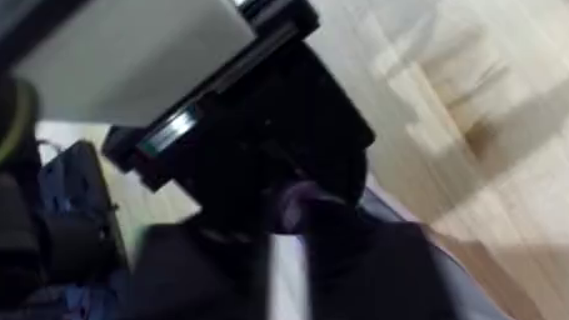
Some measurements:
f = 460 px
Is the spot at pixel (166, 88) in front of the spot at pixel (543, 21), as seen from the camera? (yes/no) yes
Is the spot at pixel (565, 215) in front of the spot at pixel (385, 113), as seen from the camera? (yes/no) yes
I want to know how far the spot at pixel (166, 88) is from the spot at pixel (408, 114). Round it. The segment joining the spot at pixel (166, 88) and the spot at pixel (408, 114) has a length of 0.21 metres.
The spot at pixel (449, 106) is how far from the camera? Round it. Looking through the camera, the spot at pixel (449, 106) is about 0.30 metres away.
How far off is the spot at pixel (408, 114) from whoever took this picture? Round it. The range from the camera to the spot at pixel (408, 114) is 0.32 metres.
